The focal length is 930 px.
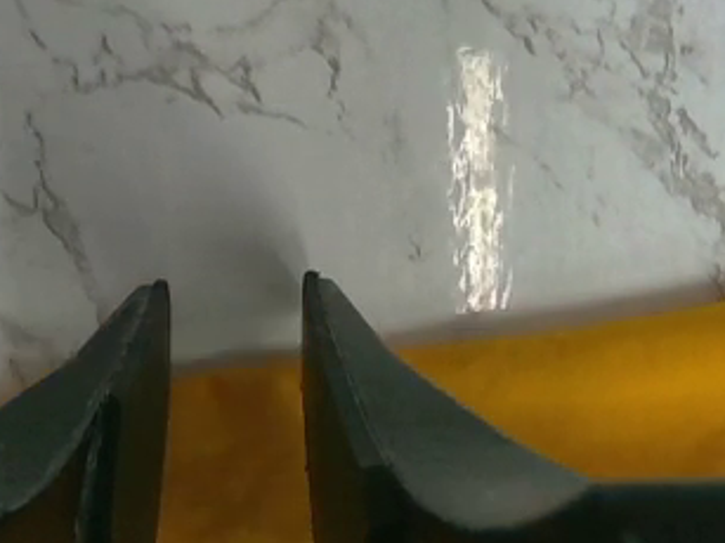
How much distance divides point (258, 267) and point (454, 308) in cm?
3.5

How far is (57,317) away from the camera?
148mm

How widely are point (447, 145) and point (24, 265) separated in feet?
0.232

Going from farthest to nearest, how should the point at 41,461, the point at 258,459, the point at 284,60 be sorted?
1. the point at 258,459
2. the point at 284,60
3. the point at 41,461

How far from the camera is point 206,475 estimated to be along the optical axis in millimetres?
162

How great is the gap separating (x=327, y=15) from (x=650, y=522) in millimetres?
115

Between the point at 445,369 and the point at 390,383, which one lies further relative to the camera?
the point at 445,369

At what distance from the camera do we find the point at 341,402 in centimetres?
9.5

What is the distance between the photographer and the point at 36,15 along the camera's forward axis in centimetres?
12.9

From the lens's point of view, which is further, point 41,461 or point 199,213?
point 199,213

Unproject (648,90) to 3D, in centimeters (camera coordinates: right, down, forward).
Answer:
(4.6, -3.0, 15.6)

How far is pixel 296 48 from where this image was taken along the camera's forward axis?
0.459 feet

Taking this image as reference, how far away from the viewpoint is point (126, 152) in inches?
5.51

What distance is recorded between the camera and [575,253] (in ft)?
0.542

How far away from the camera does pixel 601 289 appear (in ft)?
0.555

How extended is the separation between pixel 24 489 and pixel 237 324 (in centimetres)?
8.9

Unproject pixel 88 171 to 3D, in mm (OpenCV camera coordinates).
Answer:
(-43, -16, 140)

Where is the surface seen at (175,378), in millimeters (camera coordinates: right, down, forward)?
(-32, 18, 157)

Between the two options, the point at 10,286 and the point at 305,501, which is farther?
the point at 305,501

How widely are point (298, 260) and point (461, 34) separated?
0.147 ft

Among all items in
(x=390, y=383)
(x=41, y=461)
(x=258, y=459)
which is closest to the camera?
(x=41, y=461)

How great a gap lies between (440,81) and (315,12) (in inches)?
0.91

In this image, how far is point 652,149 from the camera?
6.33 inches
